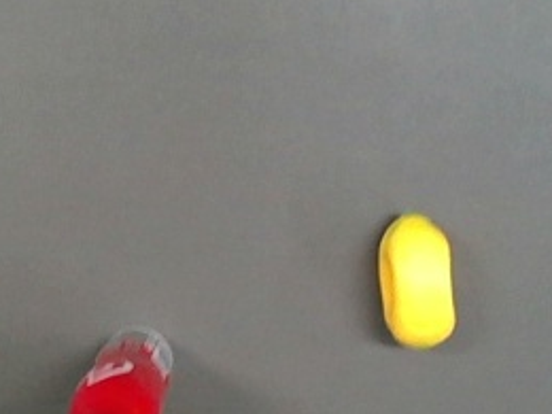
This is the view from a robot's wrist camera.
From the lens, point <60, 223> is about 54.8 centimetres away.
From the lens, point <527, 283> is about 56.8 centimetres away.
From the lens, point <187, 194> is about 55.1 centimetres away.
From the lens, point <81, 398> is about 44.2 centimetres away.
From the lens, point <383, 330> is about 56.6 centimetres away.
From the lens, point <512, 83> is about 55.5 centimetres away.
